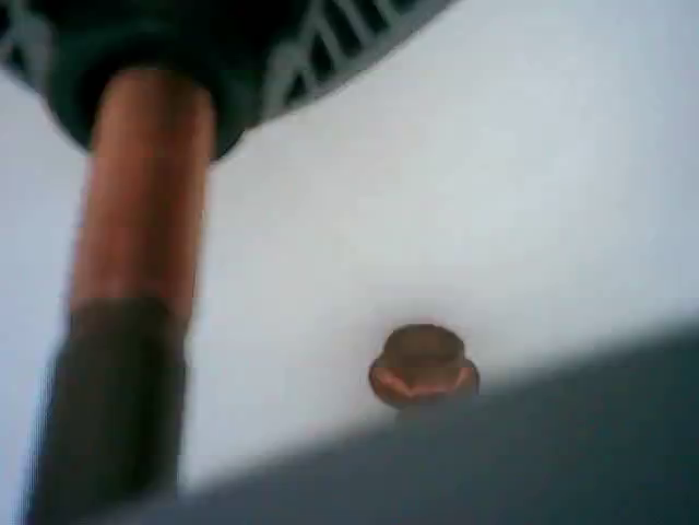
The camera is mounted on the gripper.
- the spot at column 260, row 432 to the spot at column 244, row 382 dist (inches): 0.8
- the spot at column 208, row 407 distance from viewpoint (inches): 7.4
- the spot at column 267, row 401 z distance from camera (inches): 7.6
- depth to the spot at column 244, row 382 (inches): 7.6
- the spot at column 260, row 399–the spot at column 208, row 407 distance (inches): 0.8
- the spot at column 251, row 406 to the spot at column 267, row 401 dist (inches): 0.2
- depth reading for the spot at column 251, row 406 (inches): 7.5
